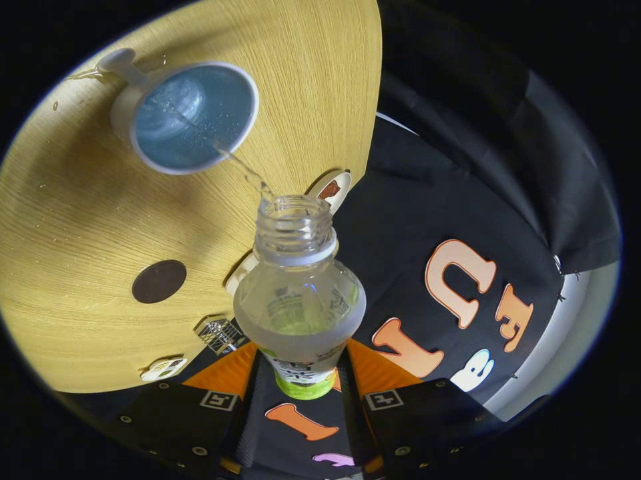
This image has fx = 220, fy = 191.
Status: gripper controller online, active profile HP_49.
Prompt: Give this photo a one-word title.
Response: Pouring

Prompt: From the camera's point of view, is the point at (440, 208) or the dark round coaster near (159, 281) farther away?
Response: The point at (440, 208)

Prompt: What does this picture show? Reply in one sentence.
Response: A gripper holds a clear plastic bottle while water streams between it and a cup with a blue interior.

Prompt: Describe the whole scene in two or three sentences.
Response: A wide-angle view shows a gripper with orange and black fingers holding a clear bottle, with a stream of water between the bottle's mouth and a white cup that is blue inside. A light wood-grain surface with a dark round disc on it fills the left side. On the right is black fabric with several colourful letter cutouts, most of them orange.

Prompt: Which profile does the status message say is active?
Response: The active profile is HP_49.

